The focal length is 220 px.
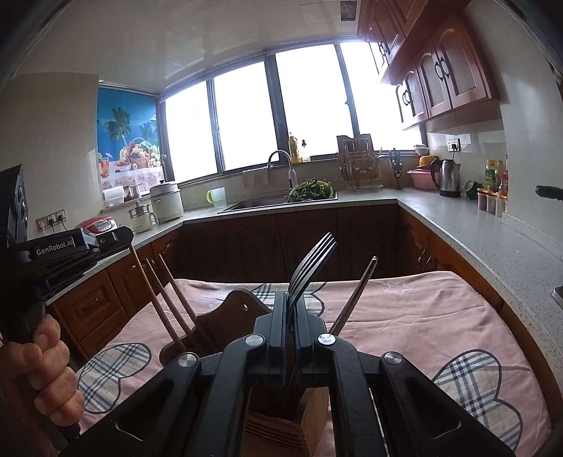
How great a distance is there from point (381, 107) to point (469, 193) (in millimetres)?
1156

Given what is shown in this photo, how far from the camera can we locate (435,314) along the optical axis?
1.020 feet

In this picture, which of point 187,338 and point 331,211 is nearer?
point 187,338

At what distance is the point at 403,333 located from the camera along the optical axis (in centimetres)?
29.7

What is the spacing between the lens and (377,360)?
0.226 feet

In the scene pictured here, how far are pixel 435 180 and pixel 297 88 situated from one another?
1.434 meters

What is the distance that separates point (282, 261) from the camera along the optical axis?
4.558 ft

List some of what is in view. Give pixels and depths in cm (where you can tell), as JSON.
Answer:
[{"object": "pink cloth", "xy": [422, 316], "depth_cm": 31.9}, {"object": "dark utensil handle", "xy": [355, 295]}, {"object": "sink", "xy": [260, 202]}, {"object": "dark fork", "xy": [310, 267], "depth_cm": 11.8}]

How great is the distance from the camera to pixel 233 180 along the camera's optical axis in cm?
183.7

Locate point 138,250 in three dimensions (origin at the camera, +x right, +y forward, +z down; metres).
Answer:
(-0.852, 1.041, 0.055)

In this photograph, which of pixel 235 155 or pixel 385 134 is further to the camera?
pixel 235 155

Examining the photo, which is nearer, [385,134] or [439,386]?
[439,386]

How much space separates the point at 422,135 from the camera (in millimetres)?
1478

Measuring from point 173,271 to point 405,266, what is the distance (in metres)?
1.416

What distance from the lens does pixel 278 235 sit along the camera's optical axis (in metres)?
1.323

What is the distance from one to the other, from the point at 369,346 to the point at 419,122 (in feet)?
4.574

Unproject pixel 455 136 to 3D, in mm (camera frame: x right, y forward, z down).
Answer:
(1150, 1001, -708)

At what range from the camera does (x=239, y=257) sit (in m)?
1.443
